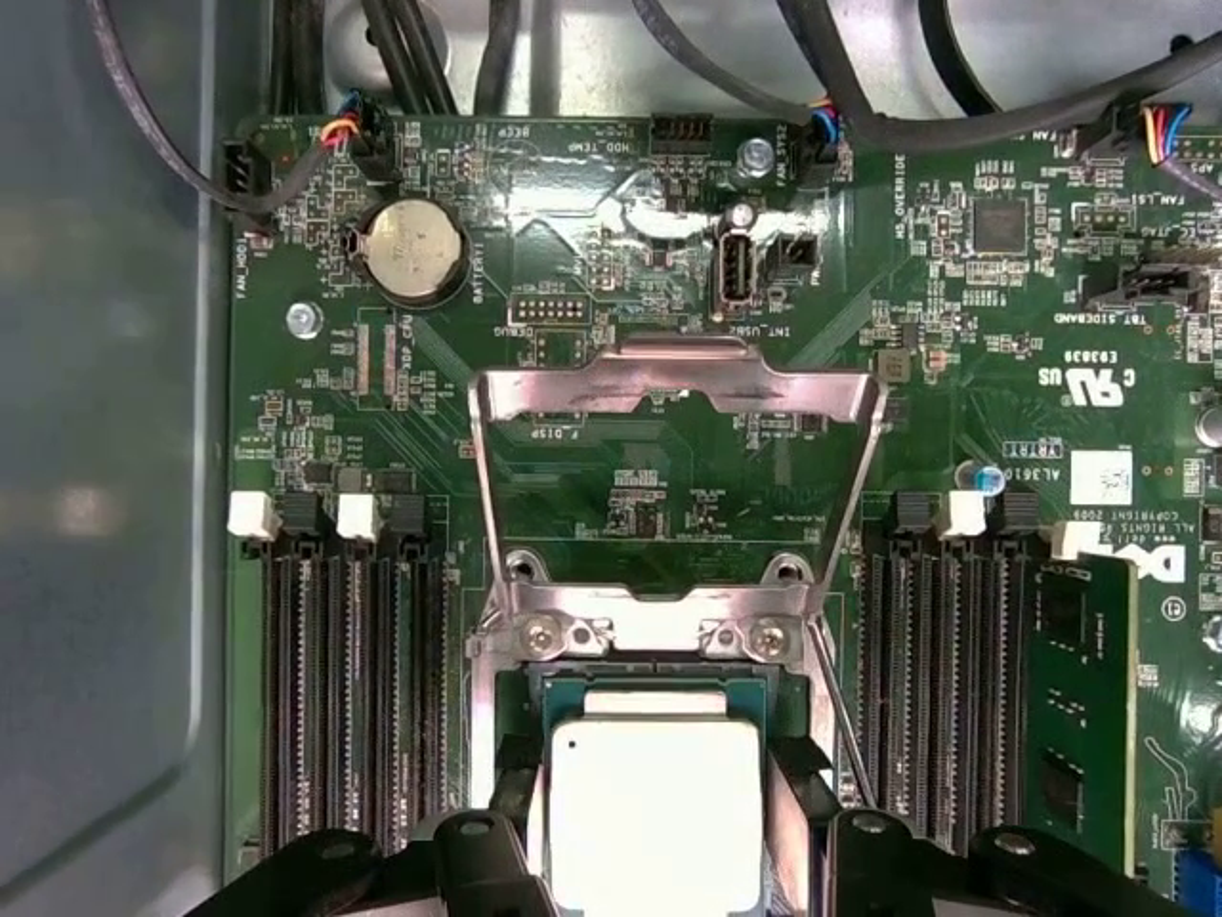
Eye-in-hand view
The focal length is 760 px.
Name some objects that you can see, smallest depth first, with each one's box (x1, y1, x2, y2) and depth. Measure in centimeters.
1. black USB port: [718, 231, 756, 311], 14.7 cm
2. silver coin cell battery: [348, 197, 470, 309], 15.3 cm
3. black memory slot: [999, 541, 1033, 823], 15.3 cm
4. black memory slot: [943, 543, 983, 850], 15.4 cm
5. black memory slot: [300, 544, 332, 833], 15.5 cm
6. black memory slot: [260, 548, 294, 858], 15.5 cm
7. black memory slot: [907, 546, 938, 835], 15.5 cm
8. black memory slot: [349, 546, 382, 839], 15.5 cm
9. black memory slot: [857, 544, 890, 799], 15.6 cm
10. black memory slot: [409, 554, 447, 820], 15.7 cm
11. green motherboard: [227, 118, 1222, 894], 15.9 cm

